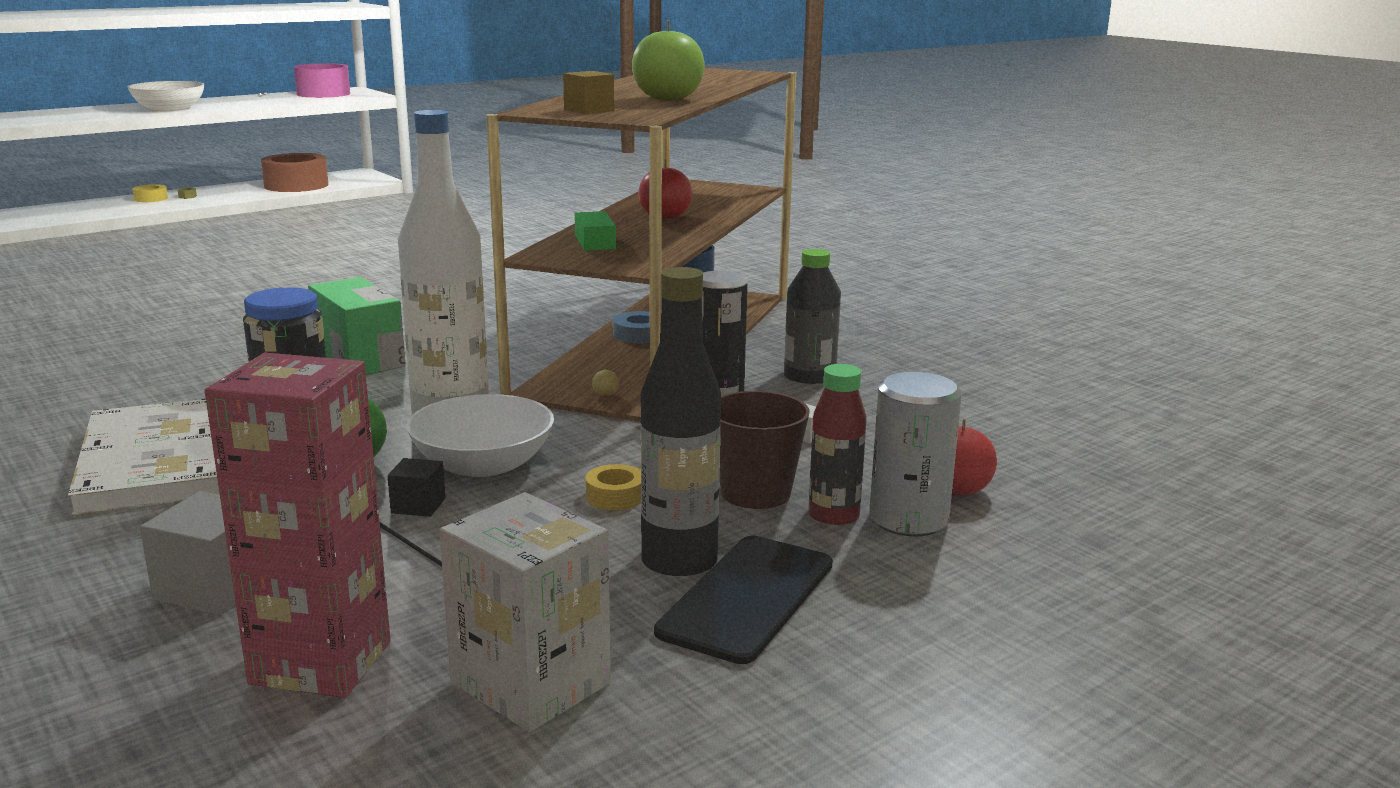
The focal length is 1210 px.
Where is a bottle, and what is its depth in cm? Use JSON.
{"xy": [680, 437], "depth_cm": 87.8}
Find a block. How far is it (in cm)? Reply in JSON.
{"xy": [416, 487], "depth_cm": 99.7}
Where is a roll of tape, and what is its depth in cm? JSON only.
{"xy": [632, 327], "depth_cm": 140.0}
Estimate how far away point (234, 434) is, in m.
0.715
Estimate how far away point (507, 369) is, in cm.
123.0
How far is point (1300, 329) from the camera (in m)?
1.508
